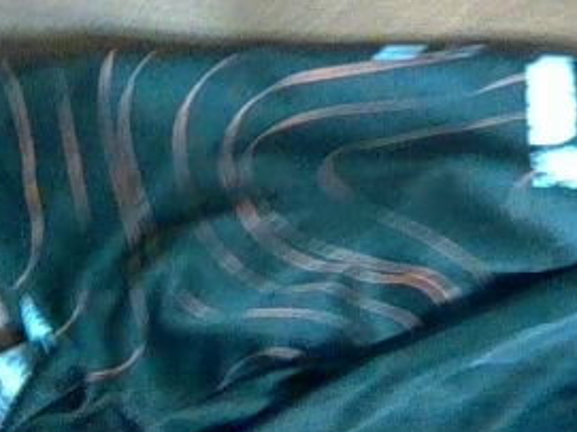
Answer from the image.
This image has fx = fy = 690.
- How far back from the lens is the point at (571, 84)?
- It's about 19.1 cm away.
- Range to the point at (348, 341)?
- The camera is 20.4 cm from the point at (348, 341).
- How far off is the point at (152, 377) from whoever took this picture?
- Maybe 20.5 cm.
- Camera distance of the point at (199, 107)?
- Close to 19.7 cm.
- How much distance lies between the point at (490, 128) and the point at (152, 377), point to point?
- Around 12.0 cm, point to point.
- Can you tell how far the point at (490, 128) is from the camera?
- Roughly 19.4 cm from the viewpoint.
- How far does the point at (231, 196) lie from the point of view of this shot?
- Roughly 19.9 cm from the viewpoint.
